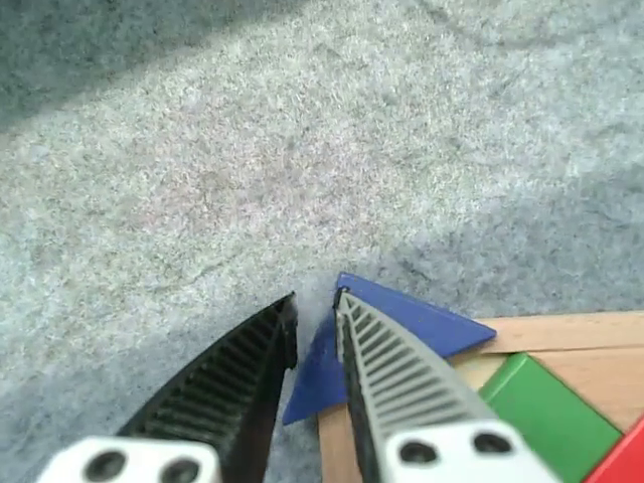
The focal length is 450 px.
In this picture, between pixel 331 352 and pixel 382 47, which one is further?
pixel 382 47

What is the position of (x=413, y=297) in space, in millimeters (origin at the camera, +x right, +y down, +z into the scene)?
(27, 16, 135)

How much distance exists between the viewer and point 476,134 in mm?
147

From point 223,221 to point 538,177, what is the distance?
10.2 cm

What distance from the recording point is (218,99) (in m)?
0.155

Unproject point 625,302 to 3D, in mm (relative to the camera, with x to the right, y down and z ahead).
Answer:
(92, 18, 138)

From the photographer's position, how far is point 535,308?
0.141m

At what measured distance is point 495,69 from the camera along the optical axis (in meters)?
0.149

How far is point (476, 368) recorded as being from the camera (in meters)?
0.137

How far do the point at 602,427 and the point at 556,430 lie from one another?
0.49 inches

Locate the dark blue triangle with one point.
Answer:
[413, 323]

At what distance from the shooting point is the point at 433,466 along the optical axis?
71 millimetres

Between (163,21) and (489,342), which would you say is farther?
(163,21)

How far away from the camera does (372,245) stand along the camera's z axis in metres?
0.146

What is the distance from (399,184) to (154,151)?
0.084m

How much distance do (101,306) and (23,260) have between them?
0.105 ft

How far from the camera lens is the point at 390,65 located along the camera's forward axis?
5.98 inches

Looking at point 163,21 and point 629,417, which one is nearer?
point 629,417
